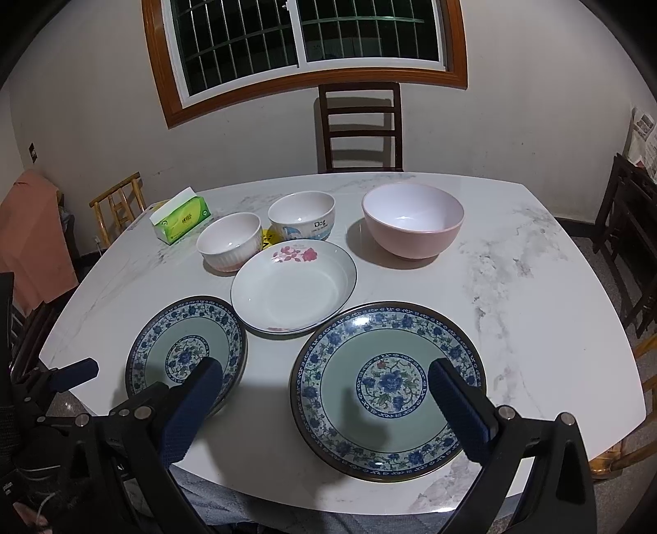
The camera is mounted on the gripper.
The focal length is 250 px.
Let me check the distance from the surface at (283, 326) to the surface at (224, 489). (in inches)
about 8.3 inches
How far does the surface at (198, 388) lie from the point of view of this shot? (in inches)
about 3.2 inches
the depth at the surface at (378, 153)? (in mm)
about 1110 millimetres
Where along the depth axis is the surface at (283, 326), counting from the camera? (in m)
about 0.306 metres
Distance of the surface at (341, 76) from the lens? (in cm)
about 83.4 centimetres
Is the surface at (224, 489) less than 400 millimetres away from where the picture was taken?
yes
